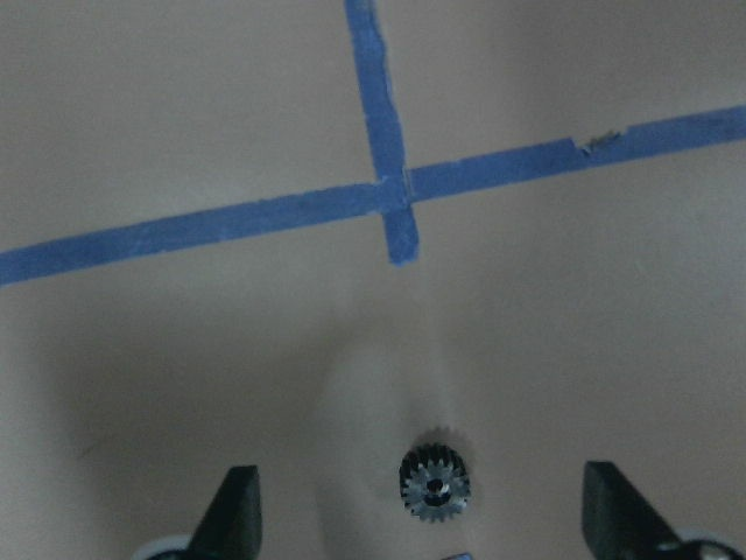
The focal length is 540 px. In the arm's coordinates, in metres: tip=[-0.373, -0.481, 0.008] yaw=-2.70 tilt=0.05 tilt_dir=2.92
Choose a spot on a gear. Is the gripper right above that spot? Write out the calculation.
Gear: pixel (434, 478)
Going straight down, the gripper lands at: (414, 459)
Gap right in the picture ≈ 0.006 m
Gap up in the picture ≈ -0.006 m
Picture right, in the arm's axes = (cos(yaw), sin(yaw)) = (cos(-2.70), sin(-2.70)) = (-0.904, -0.427)
Picture up, in the arm's axes = (-sin(yaw), cos(yaw)) = (0.427, -0.904)
Move = gap right × picture right + gap up × picture up = 0.006 × (-0.904, -0.427) + (-0.006) × (0.427, -0.904) = (-0.008, 0.003) m
Target = tip + move = (-0.373, -0.481) + (-0.008, 0.003) = (-0.381, -0.478) m
Length of the move = √((-0.008)² + 0.003²) = 0.009 m
Lined up (within 0.02 m)? 0.009 < 0.02, so yes
